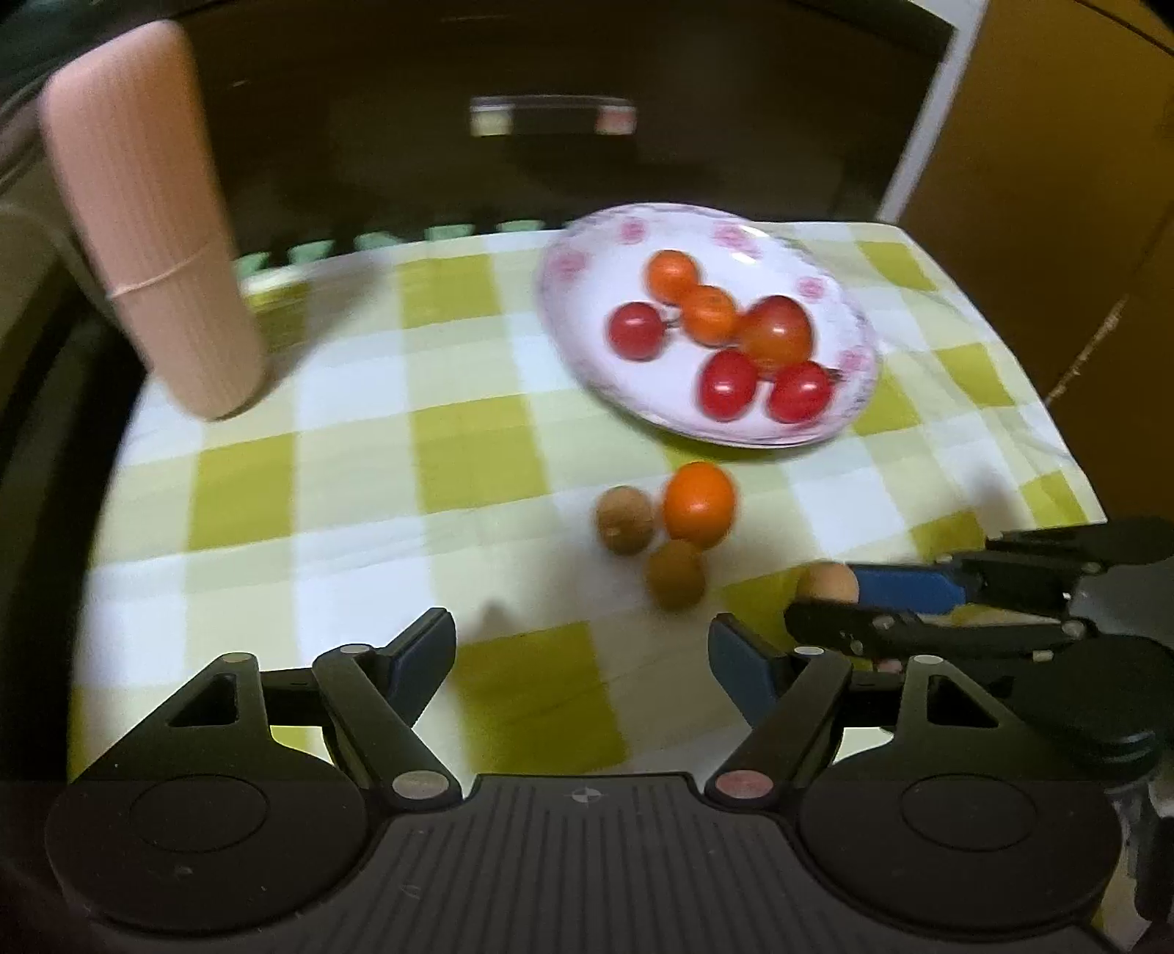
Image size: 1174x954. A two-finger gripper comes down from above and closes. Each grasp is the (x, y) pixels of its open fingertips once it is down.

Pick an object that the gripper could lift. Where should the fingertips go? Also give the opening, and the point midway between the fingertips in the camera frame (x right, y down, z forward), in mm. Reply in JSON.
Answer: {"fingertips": [[580, 487], [727, 581]], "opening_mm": 71, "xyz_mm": [27, 14, 219]}

